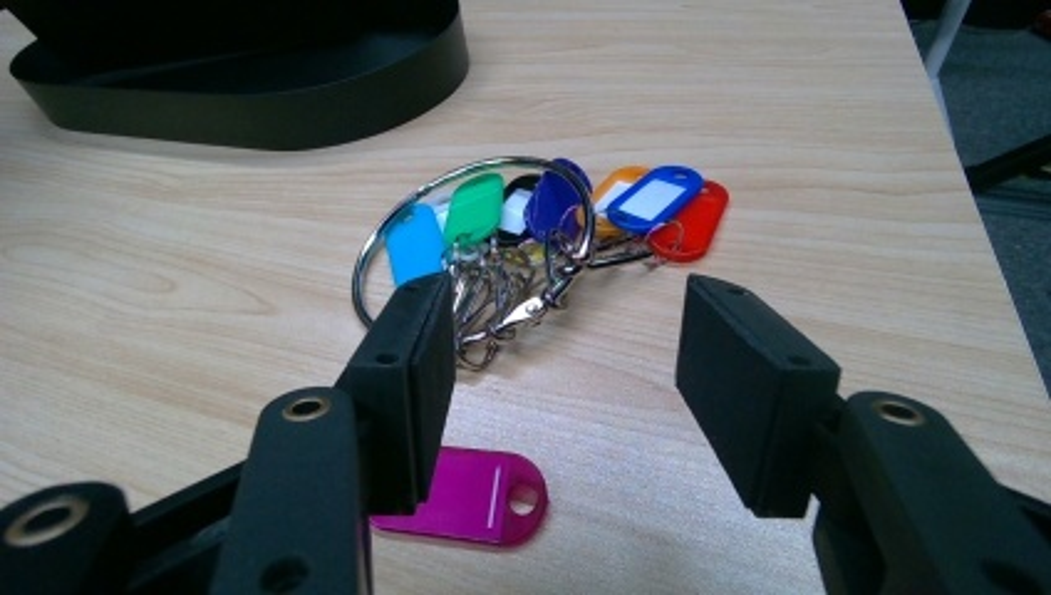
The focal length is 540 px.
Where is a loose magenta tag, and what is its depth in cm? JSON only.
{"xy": [479, 494], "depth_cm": 12.9}
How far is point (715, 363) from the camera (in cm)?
8.8
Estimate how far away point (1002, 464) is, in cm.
12.6
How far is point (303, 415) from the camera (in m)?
0.069
